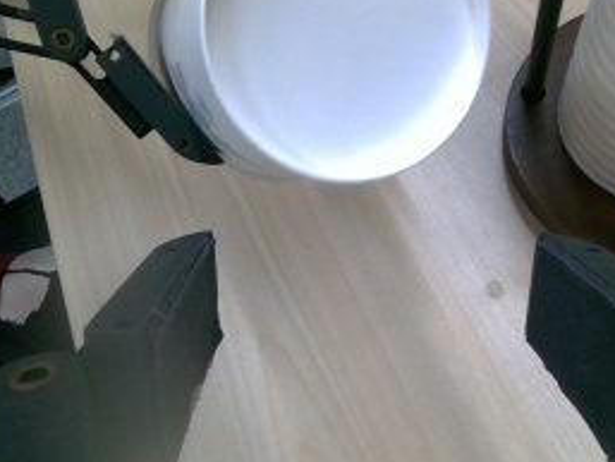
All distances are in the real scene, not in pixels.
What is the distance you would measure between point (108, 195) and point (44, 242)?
0.730 feet

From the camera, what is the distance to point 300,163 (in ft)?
0.301

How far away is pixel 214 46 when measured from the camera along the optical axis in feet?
0.289

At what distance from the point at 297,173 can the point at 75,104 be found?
0.205 m

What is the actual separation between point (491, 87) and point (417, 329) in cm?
9.9

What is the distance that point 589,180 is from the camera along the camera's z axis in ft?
0.542

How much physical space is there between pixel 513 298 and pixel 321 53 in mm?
115

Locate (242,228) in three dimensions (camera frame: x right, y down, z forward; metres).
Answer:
(-0.025, -0.001, 0.206)

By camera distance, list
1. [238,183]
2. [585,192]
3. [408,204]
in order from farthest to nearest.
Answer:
[238,183], [408,204], [585,192]

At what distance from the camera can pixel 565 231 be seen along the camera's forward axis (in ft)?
0.536

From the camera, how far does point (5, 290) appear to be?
0.314 metres

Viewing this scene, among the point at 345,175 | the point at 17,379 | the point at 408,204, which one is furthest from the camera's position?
the point at 408,204

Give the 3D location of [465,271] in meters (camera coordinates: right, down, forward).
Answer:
(0.055, 0.014, 0.178)

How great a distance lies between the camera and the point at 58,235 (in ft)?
0.750

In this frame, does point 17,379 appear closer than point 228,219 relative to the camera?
Yes

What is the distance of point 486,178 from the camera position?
0.614 ft

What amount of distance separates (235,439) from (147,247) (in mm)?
85

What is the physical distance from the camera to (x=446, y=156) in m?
0.195

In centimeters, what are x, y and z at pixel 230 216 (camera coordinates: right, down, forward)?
(-3.0, -0.6, 21.0)

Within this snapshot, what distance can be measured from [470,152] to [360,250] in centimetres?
5.5

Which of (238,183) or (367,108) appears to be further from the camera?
(238,183)

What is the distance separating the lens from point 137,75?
130mm
